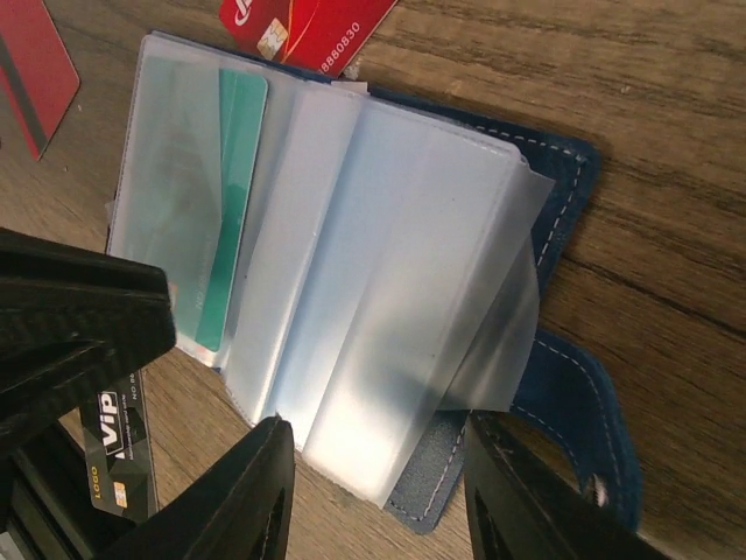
(1) How far in front of the tool tip does the teal VIP card at [241, 90] sit along the tool axis, ignoring sideways offset, in centimeters?
Solution: 6.7 cm.
(2) To get my fingers lined up with the red VIP card at [317, 35], which way and how far do I move sideways, in centimeters?
Solution: 1.8 cm left.
(3) Lateral offset direction of the teal VIP card at [241, 90] relative to the TCP: left or right?
Solution: Left.
(4) If the end effector travels 5 cm straight along where it's pointed, does it stop short of the red VIP card at [317, 35]? (yes/no)
Solution: Yes.
